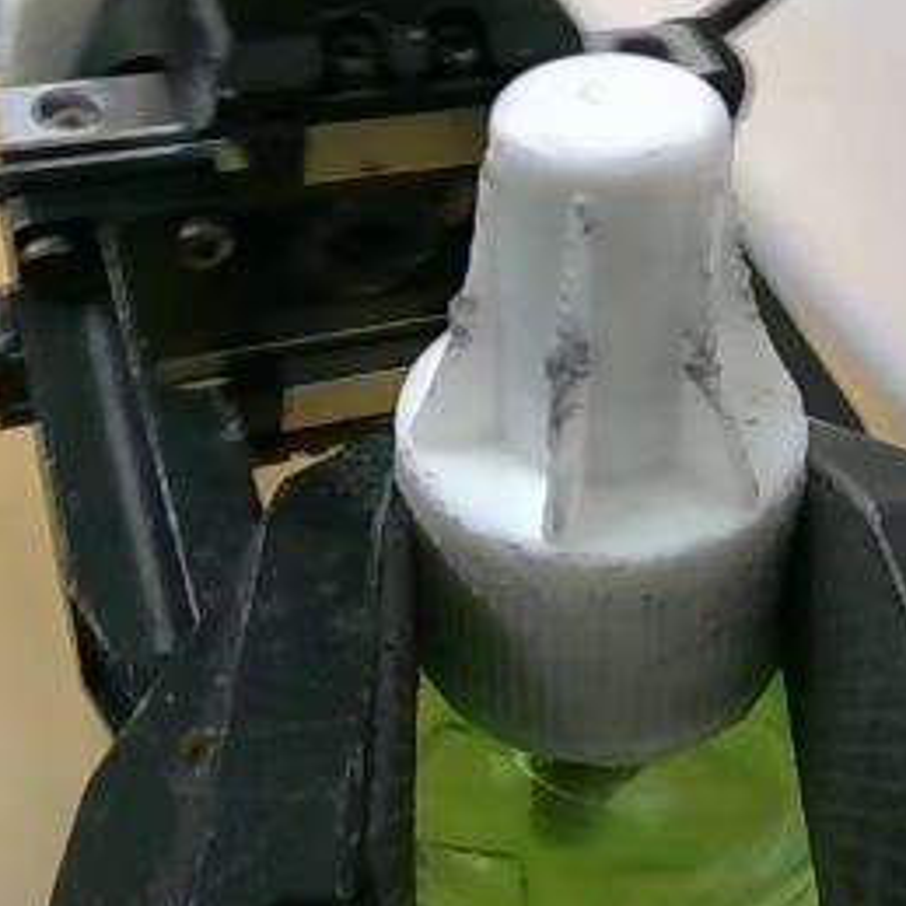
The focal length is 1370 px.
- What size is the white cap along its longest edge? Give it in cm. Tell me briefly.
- Around 4.4 cm long.
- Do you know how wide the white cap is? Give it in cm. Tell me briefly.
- Maybe 2.5 cm.
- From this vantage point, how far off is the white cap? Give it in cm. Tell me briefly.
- Somewhere near 7.8 cm.
